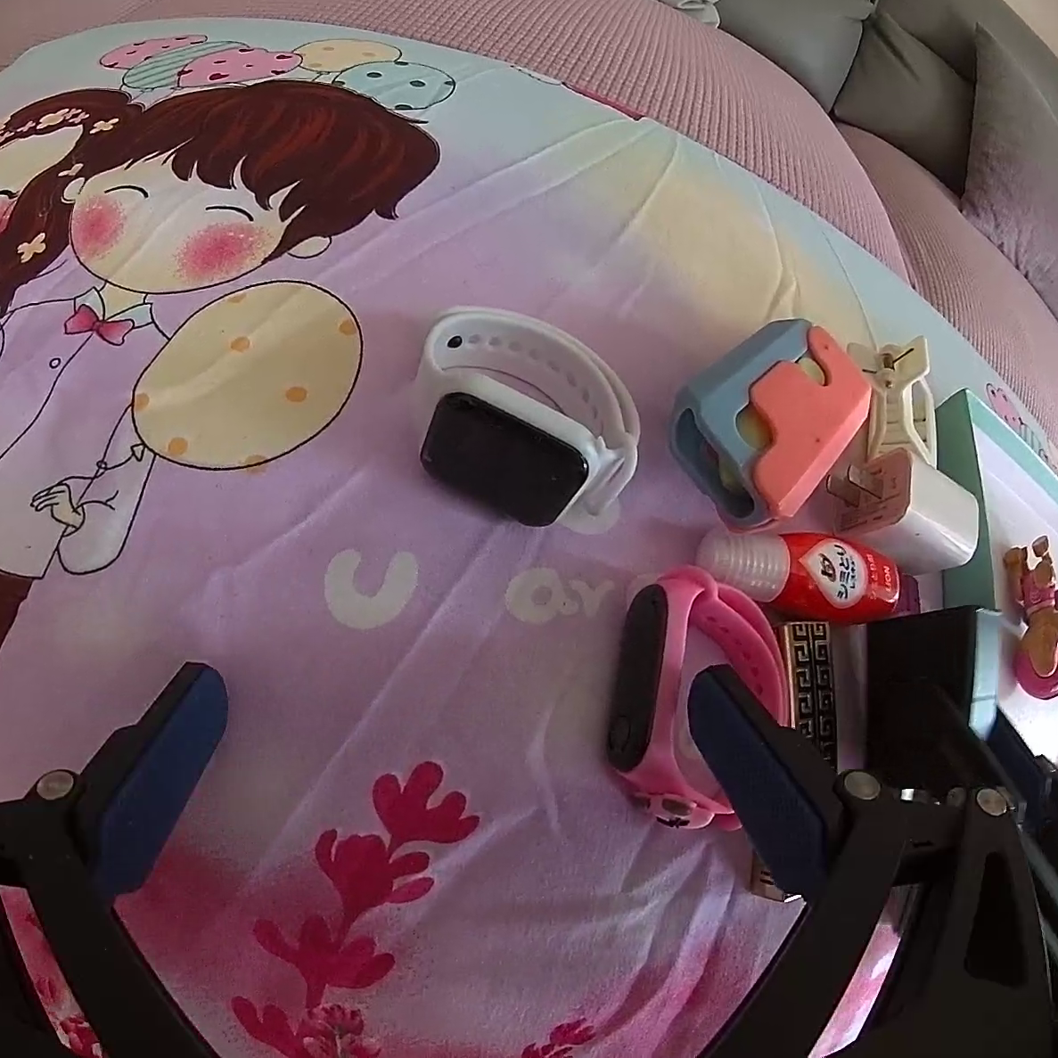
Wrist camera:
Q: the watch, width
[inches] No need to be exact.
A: 2
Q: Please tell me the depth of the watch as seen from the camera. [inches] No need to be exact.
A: 4
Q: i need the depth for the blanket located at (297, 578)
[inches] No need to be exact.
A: 5
